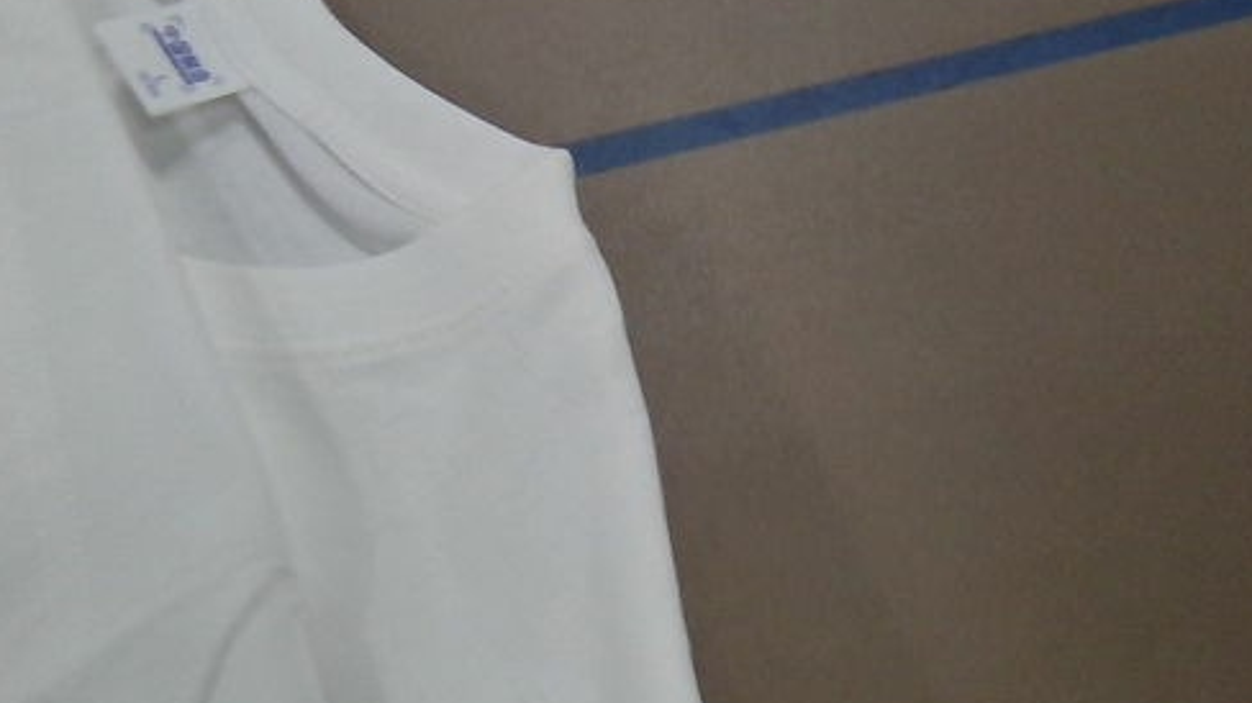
The small label is roughly 0.022 meters across.
The range from the camera to the small label is 0.277 meters.
